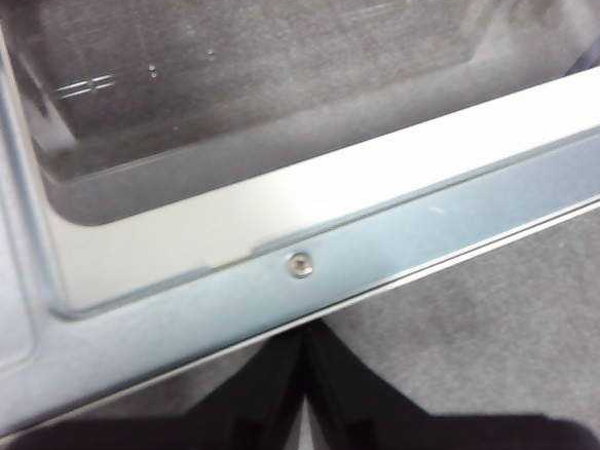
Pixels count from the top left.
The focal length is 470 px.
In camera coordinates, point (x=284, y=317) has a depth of 105 millimetres.
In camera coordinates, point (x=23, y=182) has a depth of 103 millimetres.
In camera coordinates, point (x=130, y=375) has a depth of 97 millimetres.
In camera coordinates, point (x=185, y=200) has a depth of 110 millimetres.
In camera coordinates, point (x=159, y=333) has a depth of 100 millimetres.
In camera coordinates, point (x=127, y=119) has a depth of 182 millimetres.
